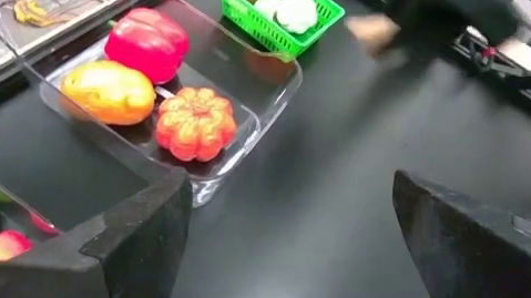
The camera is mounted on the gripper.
- distance from the red pepper at 146,45 to the orange pumpkin at 196,127: 0.106 meters.
- width of the orange pumpkin at 196,127: 0.078 meters.
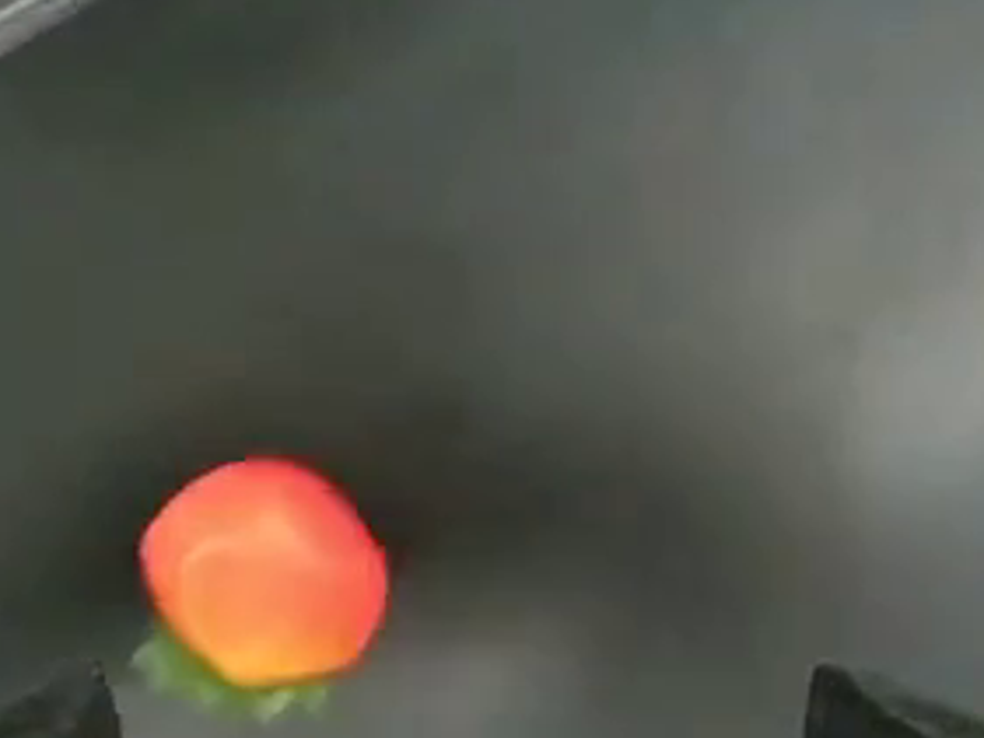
- width of the red fruit: 0.029 meters.
